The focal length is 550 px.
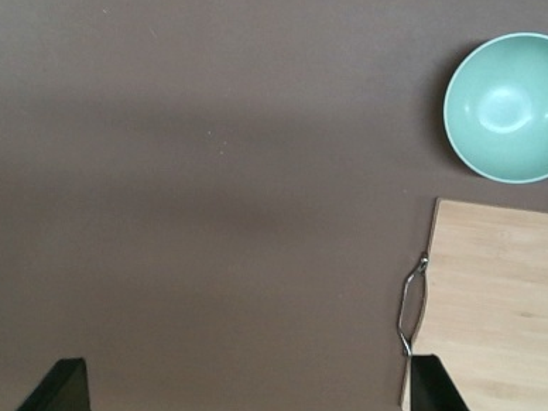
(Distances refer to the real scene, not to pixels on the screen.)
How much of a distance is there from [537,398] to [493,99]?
12.44 inches

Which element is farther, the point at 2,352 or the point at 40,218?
the point at 2,352

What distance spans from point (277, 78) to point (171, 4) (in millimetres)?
130

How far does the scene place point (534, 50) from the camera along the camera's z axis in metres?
0.476

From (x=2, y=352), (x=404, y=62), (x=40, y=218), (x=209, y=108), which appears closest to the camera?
(x=404, y=62)

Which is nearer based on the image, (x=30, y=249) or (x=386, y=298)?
(x=386, y=298)

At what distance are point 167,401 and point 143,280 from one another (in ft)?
0.482

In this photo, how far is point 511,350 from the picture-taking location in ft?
1.861

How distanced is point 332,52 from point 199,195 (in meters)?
0.202

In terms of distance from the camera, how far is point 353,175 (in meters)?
0.557

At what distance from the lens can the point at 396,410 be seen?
60.9 centimetres

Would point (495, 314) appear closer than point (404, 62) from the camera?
No

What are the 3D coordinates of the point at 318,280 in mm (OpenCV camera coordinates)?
(47, 78, 587)

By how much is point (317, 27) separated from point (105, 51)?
0.220 meters

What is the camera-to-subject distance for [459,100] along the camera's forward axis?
508mm

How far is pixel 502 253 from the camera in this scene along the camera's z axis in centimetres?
54.5

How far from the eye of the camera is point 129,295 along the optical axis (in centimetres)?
61.9

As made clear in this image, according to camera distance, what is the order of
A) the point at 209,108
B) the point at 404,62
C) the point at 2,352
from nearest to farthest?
the point at 404,62
the point at 209,108
the point at 2,352

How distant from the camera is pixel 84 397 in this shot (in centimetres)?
15.0

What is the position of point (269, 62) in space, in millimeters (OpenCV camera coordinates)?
(-5, -144, 540)

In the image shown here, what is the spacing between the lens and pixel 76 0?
549 mm

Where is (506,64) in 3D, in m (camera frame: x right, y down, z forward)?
(0.217, -0.132, 0.495)

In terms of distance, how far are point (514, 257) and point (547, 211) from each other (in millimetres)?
57
